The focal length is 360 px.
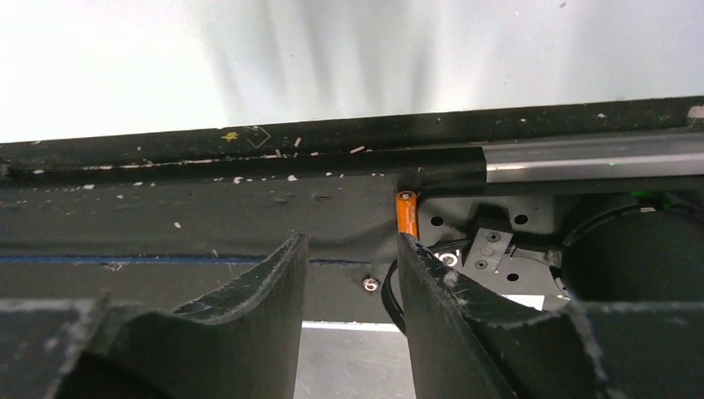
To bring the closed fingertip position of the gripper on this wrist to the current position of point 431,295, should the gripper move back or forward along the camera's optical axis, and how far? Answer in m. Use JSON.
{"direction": "back", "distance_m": 0.064}

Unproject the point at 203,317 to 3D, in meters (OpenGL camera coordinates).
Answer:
(-0.028, -0.022, -0.066)

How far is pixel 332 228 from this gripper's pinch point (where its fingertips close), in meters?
0.059

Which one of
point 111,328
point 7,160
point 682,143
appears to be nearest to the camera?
point 111,328

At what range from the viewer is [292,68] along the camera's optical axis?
16.0 centimetres

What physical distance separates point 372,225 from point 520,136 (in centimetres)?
9.0

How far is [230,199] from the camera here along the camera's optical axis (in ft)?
0.678

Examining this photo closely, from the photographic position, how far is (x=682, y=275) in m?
0.123

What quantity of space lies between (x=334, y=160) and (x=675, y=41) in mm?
149

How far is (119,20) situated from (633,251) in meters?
0.240

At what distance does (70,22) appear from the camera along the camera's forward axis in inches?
6.44

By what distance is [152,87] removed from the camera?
0.176m

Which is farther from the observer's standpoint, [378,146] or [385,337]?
[385,337]

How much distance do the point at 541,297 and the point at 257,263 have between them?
0.176 metres

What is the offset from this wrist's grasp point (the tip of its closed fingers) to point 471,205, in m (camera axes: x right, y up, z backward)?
(0.059, 0.015, -0.031)

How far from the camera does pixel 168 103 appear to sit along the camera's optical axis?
18.0 cm

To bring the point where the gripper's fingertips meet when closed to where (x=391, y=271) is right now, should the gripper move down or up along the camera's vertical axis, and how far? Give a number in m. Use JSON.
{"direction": "down", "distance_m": 0.025}

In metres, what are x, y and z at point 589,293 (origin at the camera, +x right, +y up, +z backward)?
(0.100, -0.039, -0.150)

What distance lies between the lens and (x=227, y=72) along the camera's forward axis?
0.545ft

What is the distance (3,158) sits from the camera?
0.226 meters

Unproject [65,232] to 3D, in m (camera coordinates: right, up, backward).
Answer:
(-0.202, -0.022, -0.246)

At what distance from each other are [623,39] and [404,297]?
128 millimetres

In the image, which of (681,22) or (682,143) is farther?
(682,143)

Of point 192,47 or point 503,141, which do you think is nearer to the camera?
point 192,47

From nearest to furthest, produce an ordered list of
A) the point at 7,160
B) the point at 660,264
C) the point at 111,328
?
the point at 111,328 < the point at 660,264 < the point at 7,160

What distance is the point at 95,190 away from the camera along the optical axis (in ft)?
0.717

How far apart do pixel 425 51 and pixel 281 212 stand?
0.377 ft
